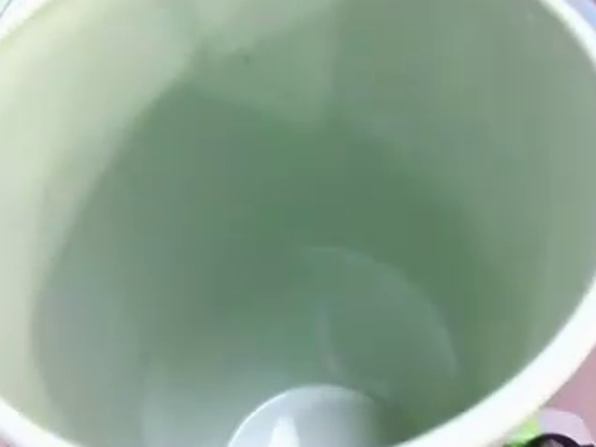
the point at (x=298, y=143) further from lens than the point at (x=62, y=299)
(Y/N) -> Y
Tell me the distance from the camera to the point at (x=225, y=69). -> Its depth is about 135 millimeters.
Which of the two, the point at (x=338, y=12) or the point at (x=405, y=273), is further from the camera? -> The point at (x=405, y=273), I'd say.
